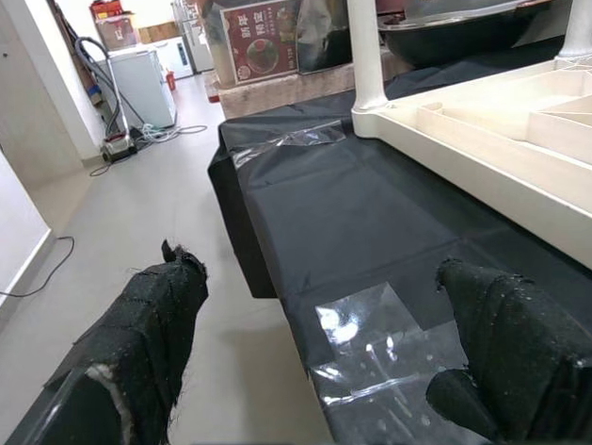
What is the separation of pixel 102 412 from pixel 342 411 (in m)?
0.17

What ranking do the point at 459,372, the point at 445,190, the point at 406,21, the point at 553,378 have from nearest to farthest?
the point at 553,378, the point at 459,372, the point at 445,190, the point at 406,21

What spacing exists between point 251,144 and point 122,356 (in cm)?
57.9

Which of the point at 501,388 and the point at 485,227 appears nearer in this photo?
the point at 501,388

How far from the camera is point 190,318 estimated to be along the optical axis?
0.308 ft

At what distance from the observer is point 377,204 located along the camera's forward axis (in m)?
0.38

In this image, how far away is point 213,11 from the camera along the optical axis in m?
1.04

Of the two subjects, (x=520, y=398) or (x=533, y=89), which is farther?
(x=533, y=89)

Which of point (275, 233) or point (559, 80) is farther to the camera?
point (559, 80)

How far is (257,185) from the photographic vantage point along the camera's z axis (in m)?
0.48

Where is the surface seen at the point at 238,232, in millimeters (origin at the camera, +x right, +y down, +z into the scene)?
(-141, 25, 951)

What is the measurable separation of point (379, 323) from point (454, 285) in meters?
0.16

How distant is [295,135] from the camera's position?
609mm

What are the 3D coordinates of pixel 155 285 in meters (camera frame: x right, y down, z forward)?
(-0.030, 0.014, 0.083)

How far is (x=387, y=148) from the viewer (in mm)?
506

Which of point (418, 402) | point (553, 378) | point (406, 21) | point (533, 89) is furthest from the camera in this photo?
point (406, 21)

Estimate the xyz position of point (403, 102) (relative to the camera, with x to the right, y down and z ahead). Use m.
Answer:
(0.154, -0.172, 0.547)

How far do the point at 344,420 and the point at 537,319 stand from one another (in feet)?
0.51

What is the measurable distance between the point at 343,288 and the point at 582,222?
6.50 inches

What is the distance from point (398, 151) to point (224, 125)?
407 millimetres

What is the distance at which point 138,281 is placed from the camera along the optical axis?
0.09 m

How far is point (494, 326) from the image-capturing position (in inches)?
3.13

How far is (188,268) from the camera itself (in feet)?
0.31
